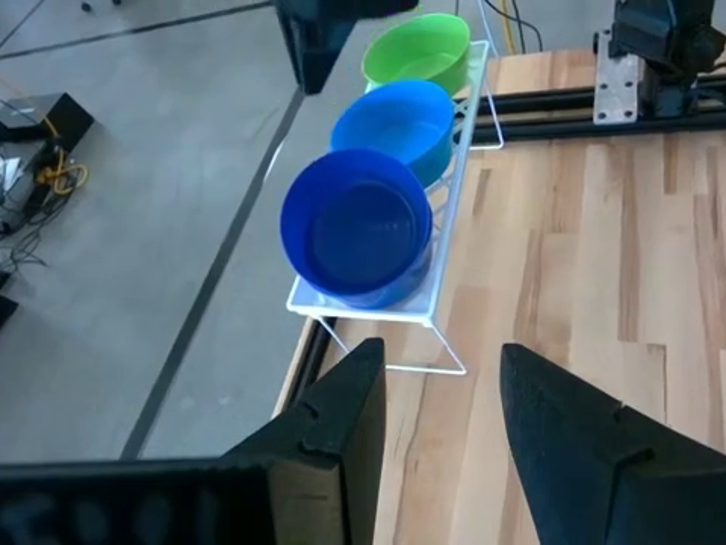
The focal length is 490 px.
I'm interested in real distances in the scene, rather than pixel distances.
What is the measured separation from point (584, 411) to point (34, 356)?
100.68 inches

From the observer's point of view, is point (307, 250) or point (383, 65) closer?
point (307, 250)

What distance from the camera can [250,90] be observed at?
106.21 inches

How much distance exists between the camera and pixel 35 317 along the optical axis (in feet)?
7.597

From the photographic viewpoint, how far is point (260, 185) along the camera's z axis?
222.0 centimetres

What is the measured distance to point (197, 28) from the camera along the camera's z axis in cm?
335.0

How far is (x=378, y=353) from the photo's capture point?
0.100 metres

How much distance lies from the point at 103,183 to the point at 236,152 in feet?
2.740

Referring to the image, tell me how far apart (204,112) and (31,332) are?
1.368m

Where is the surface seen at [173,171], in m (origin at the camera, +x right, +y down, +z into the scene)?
(-0.948, -0.505, 2.547)

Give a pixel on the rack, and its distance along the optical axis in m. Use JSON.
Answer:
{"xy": [428, 288], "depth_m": 0.393}

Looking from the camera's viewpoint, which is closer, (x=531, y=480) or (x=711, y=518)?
(x=711, y=518)

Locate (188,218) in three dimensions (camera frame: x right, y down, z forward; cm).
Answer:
(-78.4, -24.2, 228.6)

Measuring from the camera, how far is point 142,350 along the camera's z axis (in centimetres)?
194.4

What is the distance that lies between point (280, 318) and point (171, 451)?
548 millimetres

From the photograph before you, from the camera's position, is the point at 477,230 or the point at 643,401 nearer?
the point at 643,401

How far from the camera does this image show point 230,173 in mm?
2356

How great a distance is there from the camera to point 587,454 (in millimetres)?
64
